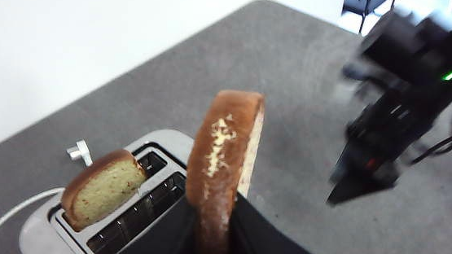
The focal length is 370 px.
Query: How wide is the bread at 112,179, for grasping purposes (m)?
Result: Maybe 0.063 m.
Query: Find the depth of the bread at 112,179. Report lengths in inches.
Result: Its depth is about 18.1 in.
